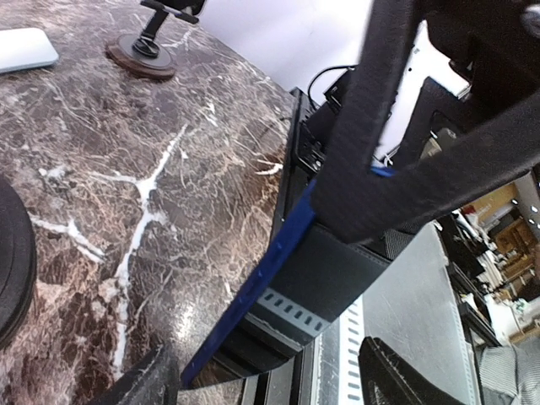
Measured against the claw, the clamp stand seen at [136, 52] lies left.
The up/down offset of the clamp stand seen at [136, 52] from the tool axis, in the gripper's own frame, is 131 mm up.
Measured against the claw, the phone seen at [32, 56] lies left.
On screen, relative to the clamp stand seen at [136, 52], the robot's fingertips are lower.
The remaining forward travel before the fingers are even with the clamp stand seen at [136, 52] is 253 mm.
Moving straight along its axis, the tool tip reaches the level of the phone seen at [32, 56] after 148 mm.
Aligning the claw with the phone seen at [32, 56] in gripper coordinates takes 206 mm left and 134 mm up.
